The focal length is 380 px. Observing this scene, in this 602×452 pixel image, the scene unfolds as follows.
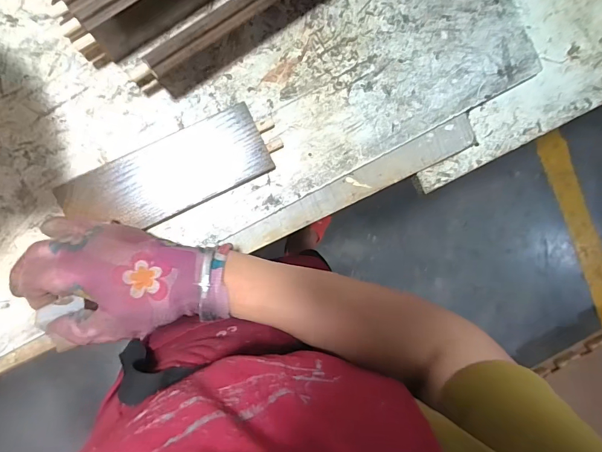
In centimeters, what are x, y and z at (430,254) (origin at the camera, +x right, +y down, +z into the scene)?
(46.4, 10.3, 139.6)

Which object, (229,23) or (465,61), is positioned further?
(465,61)

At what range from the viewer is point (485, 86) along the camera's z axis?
0.41 m

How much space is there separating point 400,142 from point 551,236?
1418 mm

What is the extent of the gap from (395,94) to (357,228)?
3.126 feet

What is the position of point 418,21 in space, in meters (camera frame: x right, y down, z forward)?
(0.117, -0.205, 0.389)

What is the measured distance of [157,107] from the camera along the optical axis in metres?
0.35

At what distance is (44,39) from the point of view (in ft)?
1.08

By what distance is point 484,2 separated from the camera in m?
0.40

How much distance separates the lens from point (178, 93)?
349 millimetres

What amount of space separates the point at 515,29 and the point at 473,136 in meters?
0.12

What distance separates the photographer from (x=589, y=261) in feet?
4.96

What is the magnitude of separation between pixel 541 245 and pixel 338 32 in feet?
4.75

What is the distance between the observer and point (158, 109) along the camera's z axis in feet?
1.14

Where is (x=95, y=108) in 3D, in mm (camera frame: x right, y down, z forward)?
(-184, -105, 337)

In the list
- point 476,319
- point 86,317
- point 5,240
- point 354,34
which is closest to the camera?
point 86,317

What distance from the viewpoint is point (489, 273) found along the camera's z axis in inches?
57.14

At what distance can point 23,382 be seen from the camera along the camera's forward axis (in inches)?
44.74

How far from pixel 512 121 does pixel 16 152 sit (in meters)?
0.50

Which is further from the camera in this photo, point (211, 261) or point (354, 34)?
point (354, 34)

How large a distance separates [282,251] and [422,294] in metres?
0.55

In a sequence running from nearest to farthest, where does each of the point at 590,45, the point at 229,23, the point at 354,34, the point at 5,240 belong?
the point at 229,23
the point at 5,240
the point at 354,34
the point at 590,45

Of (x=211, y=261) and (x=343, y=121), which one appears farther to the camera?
(x=343, y=121)
